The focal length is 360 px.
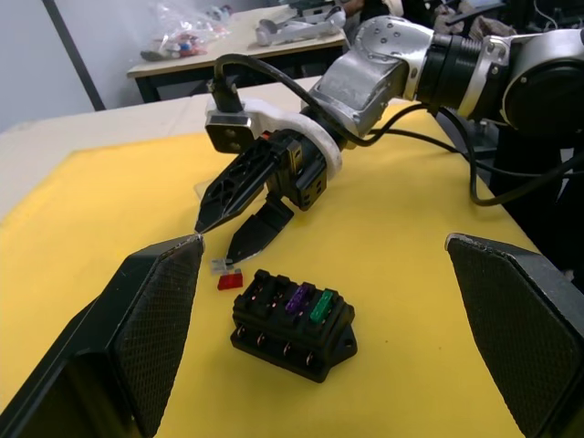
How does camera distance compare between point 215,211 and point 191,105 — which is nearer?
point 215,211

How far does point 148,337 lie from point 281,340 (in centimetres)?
15.1

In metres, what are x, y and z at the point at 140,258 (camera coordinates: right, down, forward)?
(-0.033, 0.009, 0.076)

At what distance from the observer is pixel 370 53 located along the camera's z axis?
289 mm

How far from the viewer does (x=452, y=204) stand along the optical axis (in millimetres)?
293

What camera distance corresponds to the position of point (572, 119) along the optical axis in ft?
0.82

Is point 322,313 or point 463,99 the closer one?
point 322,313

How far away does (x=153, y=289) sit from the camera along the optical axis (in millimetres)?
70

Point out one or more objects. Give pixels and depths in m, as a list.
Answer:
- fuse box [292, 323]: 0.196 m

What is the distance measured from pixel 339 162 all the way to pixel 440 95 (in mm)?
102

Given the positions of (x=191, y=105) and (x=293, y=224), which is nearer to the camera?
(x=293, y=224)

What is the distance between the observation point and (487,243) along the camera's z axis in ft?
0.28

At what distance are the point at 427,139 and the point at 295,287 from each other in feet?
0.78

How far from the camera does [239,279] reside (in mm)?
263

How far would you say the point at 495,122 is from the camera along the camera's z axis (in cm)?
29.6

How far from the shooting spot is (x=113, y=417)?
6.1 cm

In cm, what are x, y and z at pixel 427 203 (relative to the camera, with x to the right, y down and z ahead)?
(11.3, -1.2, 29.9)

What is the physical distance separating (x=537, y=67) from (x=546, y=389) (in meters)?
0.25
